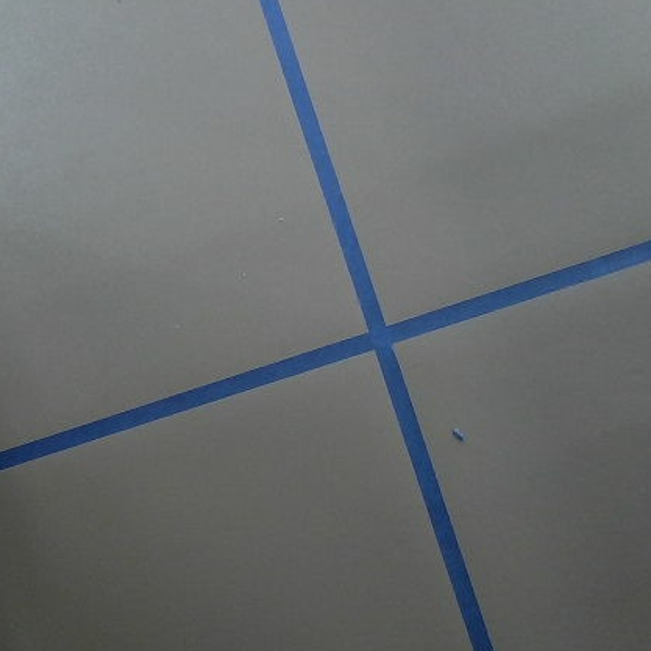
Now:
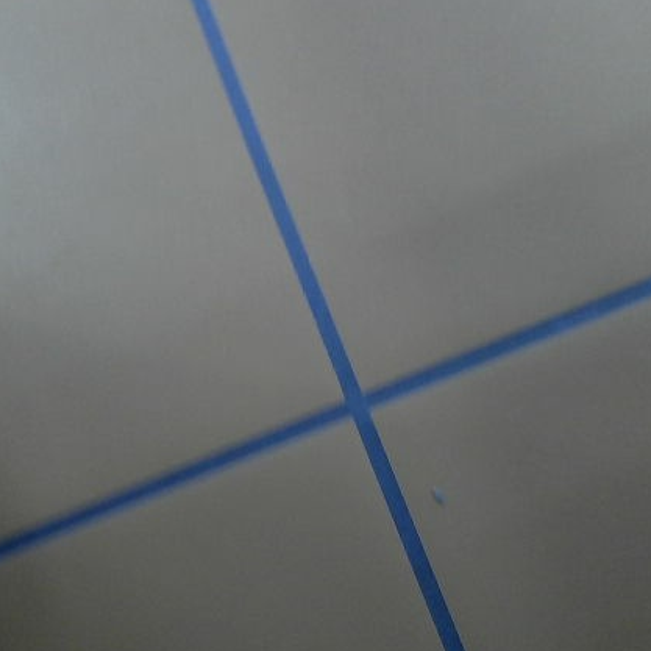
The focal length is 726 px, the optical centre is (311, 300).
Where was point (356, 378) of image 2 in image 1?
[381, 309]
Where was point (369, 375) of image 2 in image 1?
[394, 307]
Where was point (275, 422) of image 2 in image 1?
[293, 347]
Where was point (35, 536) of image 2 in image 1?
[31, 448]
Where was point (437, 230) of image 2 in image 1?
[478, 159]
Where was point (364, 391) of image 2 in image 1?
[388, 322]
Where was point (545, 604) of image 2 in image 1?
[558, 550]
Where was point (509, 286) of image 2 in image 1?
[549, 224]
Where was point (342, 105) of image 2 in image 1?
[388, 19]
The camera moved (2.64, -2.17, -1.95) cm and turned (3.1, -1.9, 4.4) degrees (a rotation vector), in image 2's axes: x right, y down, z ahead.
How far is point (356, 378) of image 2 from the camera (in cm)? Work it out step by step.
Match in image 1: (381, 309)
Lens distortion: small
With the camera's turn undone = (381, 309) rotated by (-3.1, 1.9, -4.4) degrees = (408, 342)
Shift in x = 408 - 356 = 52 px
Pixels from centre = 408 - 311 = 97 px
Depth = (focal length × move right - pixels from centre × move ahead) / shift = (726 × 2.64 - 97 × (-1.95)) / 52 = (1916.64 - (-189.15)) / 52 = 2105.79 / 52 = 40.5 cm
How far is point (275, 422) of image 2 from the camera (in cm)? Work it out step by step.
Match in image 1: (293, 347)
Lens distortion: small
With the camera's turn undone = (293, 347) rotated by (-3.1, 1.9, -4.4) degrees = (322, 387)
Shift in x = 322 - 275 = 47 px
Pixels from centre = 322 - 311 = 11 px
Depth = (focal length × move right - pixels from centre × move ahead) / shift = (726 × 2.64 - 11 × (-1.95)) / 47 = (1916.64 - (-21.45)) / 47 = 1938.09 / 47 = 41.2 cm
